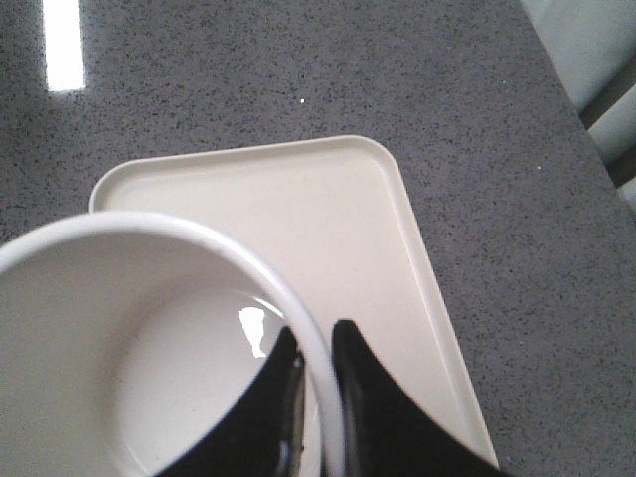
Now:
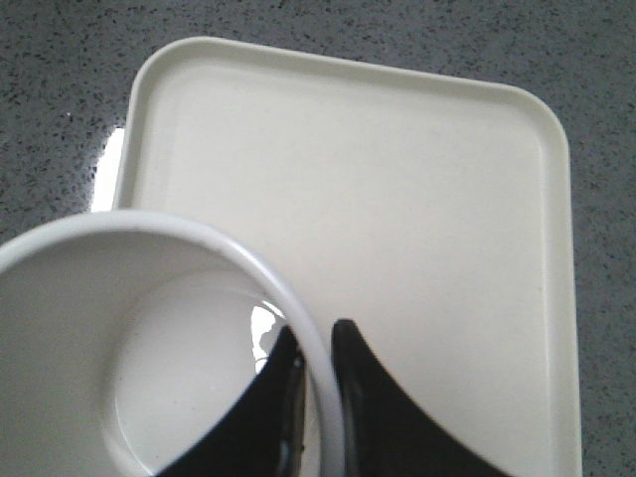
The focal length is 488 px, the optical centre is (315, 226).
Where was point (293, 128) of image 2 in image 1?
[209, 203]
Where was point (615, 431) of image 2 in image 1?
[490, 342]
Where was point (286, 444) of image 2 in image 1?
on the gripper
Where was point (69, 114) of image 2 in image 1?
hidden
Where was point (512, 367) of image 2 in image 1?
[404, 318]
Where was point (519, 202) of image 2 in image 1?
[377, 208]
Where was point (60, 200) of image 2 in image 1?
hidden
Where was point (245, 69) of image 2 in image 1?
[165, 174]
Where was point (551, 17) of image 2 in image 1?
[365, 82]
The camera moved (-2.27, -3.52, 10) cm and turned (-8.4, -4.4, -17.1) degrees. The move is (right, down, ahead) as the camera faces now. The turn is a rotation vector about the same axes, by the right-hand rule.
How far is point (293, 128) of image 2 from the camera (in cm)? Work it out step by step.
In image 1: (209, 203)
Lens distortion: small
Without the rotation = (209, 203) rotated by (8.4, 4.4, 17.1) degrees = (267, 107)
Disparity in x = 267 - 293 = -26 px
Pixels from centre = 267 - 315 = -48 px
Depth = (focal length × move right - pixels from centre × move ahead) / disparity = (488 × (-2.27) - (-48) × 10) / (-26) = (-1107.76 - (-480)) / (-26) = -627.76 / (-26) = 24.1 cm
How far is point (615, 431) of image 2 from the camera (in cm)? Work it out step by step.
In image 1: (490, 342)
Lens distortion: small
Without the rotation = (490, 342) rotated by (8.4, 4.4, 17.1) degrees = (495, 323)
Disparity in x = 495 - 615 = -120 px
Pixels from centre = 495 - 315 = 180 px
Depth = (focal length × move right - pixels from centre × move ahead) / disparity = (488 × (-2.27) - 180 × 10) / (-120) = (-1107.76 - 1800) / (-120) = -2907.76 / (-120) = 24.2 cm
